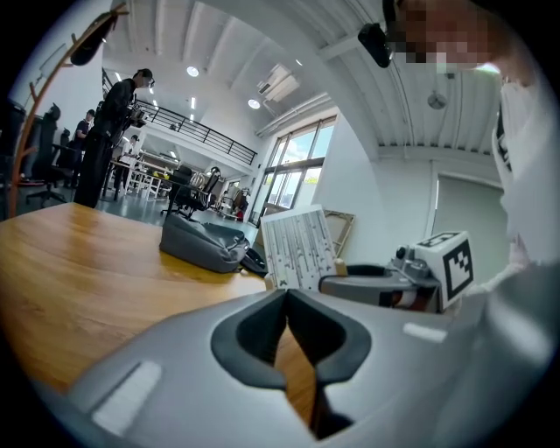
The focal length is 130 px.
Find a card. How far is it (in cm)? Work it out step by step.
Location: (300, 249)
Edges: (266, 259), (332, 242)
Size in pixels = sqrt((332 - 266)^2 + (259 - 242)^2) = 68 px
True size ≈ 8.5 cm
Distance = focal length * true size / size in pixels = 130 * 8.5 / 68 = 16.2 cm
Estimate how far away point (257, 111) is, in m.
4.645
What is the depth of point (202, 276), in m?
0.341
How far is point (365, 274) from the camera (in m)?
0.164
